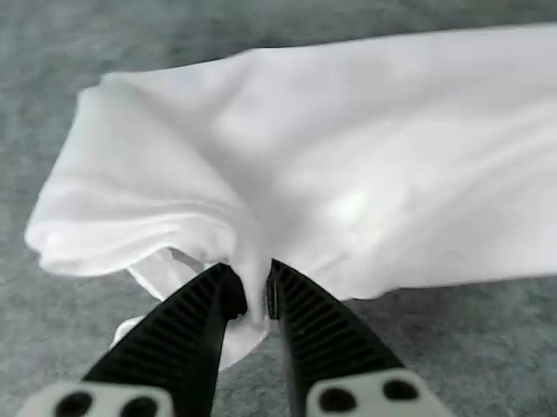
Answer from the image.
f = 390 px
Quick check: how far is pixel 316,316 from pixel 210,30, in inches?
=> Close to 5.4 in.
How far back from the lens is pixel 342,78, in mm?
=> Maybe 186 mm.
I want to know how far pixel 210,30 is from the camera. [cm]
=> Looks like 17.8 cm.
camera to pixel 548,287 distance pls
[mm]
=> It's 232 mm away.
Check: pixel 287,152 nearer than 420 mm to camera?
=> yep
